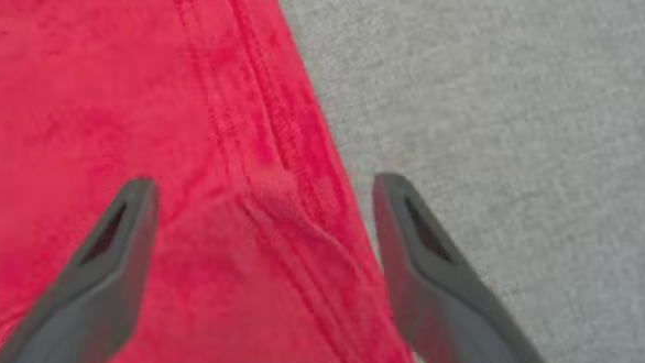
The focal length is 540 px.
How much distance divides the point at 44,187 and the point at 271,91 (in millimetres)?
78

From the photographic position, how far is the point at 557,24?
0.185 metres

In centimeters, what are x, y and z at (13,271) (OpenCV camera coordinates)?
(-9.4, 2.8, 15.6)

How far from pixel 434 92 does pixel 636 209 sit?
0.068 m

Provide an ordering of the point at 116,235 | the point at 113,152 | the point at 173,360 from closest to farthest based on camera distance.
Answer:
the point at 116,235 < the point at 173,360 < the point at 113,152

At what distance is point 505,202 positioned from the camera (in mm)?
172

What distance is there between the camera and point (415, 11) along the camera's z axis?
182 mm

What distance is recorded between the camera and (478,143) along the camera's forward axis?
0.175 meters

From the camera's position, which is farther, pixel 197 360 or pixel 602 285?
pixel 602 285

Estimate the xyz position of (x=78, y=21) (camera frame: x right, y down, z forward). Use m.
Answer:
(-0.083, -0.055, 0.174)

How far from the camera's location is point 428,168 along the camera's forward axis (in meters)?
0.172

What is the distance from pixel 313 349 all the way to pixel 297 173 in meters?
0.049

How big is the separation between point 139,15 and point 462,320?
5.80 inches

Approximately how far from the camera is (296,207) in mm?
152

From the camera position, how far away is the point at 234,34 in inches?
6.79

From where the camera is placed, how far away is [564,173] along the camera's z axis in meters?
0.175

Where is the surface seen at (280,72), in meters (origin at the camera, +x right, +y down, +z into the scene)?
(-0.013, -0.035, 0.171)

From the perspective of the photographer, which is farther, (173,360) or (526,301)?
(526,301)

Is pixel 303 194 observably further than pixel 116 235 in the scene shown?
Yes

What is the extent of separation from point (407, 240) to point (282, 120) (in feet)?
0.284

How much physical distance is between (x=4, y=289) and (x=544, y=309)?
15.9cm

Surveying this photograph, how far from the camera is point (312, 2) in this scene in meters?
0.181

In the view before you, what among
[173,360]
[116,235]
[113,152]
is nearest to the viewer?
[116,235]
